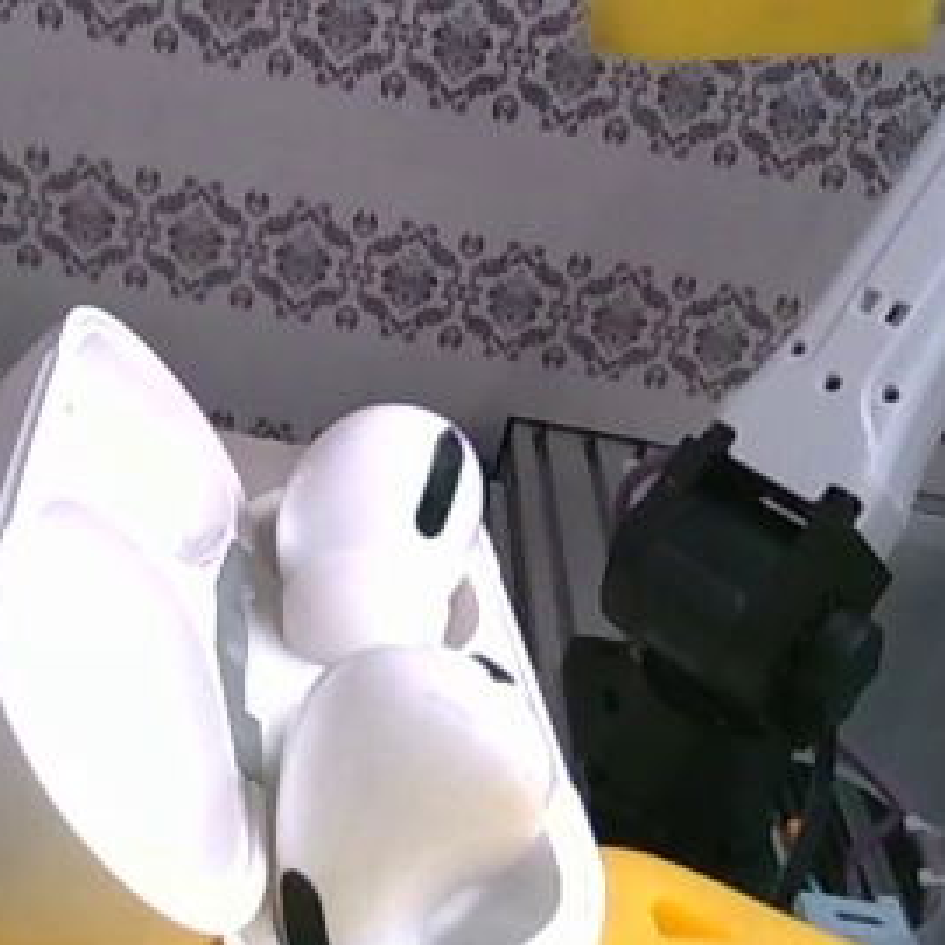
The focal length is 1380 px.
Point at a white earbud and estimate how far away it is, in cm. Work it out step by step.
Location: (418, 757)
Edges: (274, 813), (544, 813)
Size in pixels = 544 − 274 = 270 px
Real size ≈ 1.4 cm
Distance = focal length × real size / size in pixels = 1380 × 1.4 / 270 = 7.2 cm
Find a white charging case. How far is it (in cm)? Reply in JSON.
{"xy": [68, 747], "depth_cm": 6.5}
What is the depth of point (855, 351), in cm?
43.9
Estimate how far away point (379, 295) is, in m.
0.766
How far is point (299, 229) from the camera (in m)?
0.749
